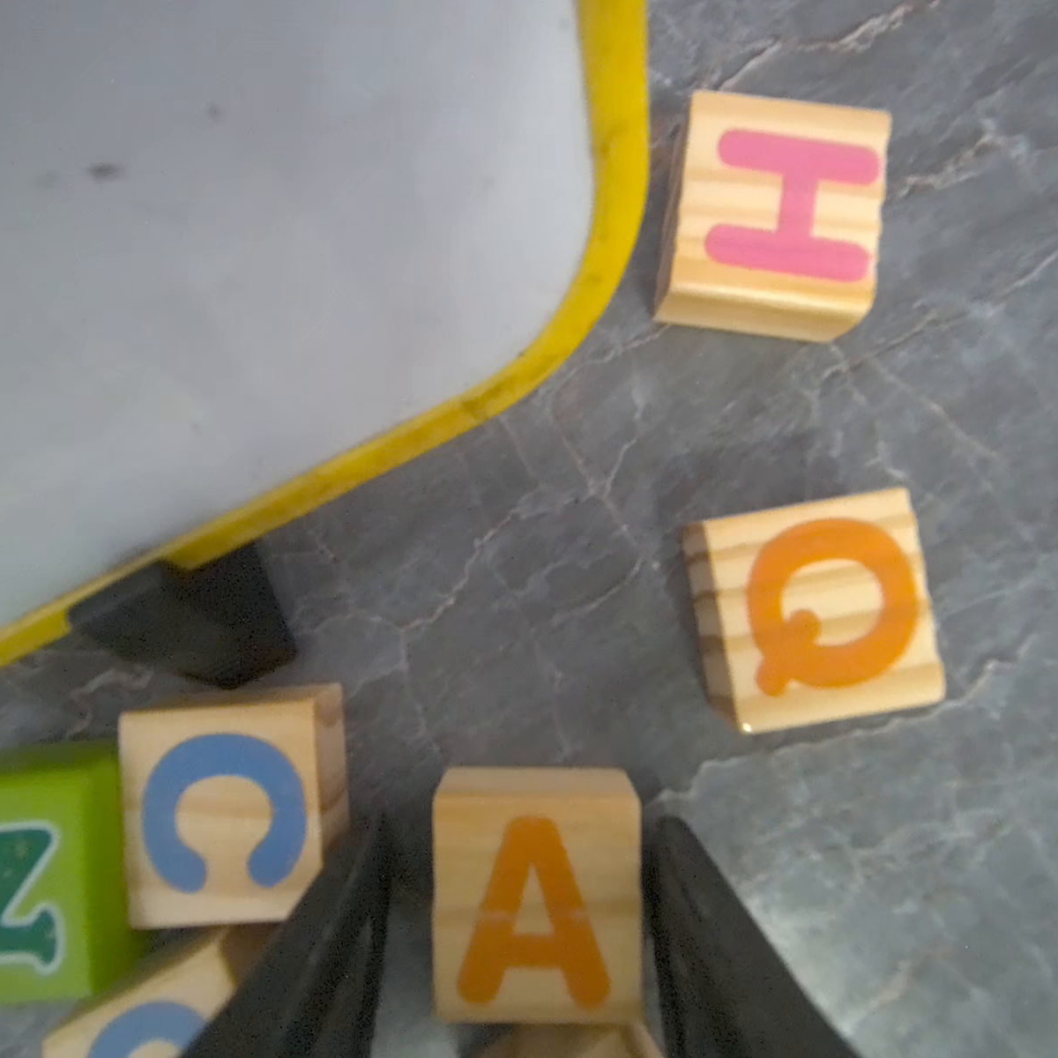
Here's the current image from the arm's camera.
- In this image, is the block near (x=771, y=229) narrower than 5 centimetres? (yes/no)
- yes
